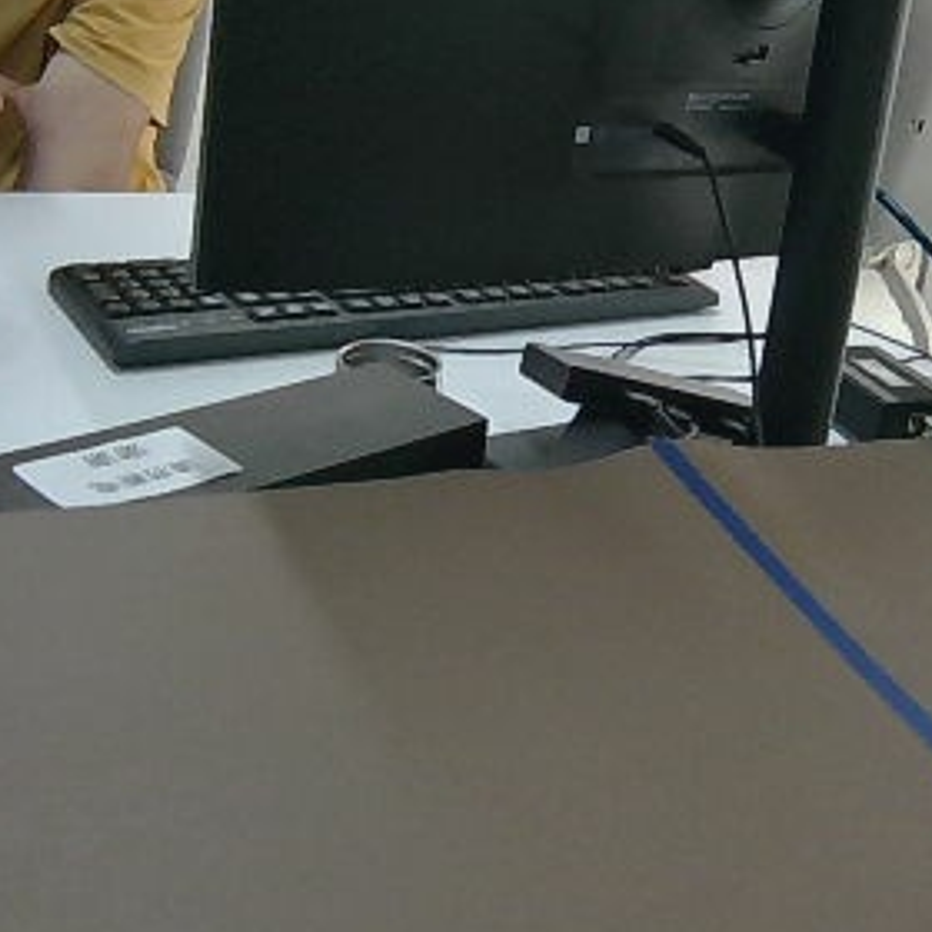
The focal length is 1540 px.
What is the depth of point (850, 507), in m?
0.56
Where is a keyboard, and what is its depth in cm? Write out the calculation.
Position in the image: (141, 311)
Edges: (68, 314), (680, 314)
Span in pixels = 680 − 68 = 612 px
Actual span ≈ 35.0 cm
Depth = focal length × actual span ÷ span in pixels = 1540 × 35.0 ÷ 612 = 88.1 cm
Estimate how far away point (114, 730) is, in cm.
39.5
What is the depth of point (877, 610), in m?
0.51
